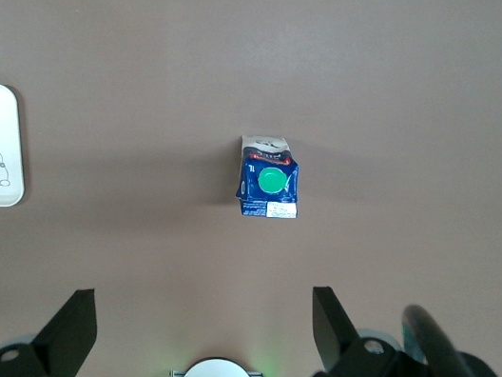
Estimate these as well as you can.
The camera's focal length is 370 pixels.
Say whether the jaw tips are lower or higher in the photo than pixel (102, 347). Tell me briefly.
In the photo, the jaw tips appear higher than pixel (102, 347).
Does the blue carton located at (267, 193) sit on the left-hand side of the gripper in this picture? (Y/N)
N.
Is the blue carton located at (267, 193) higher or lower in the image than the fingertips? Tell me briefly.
The blue carton located at (267, 193) is higher in the image.
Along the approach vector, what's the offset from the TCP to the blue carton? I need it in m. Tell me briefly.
Still 0.303 meters.
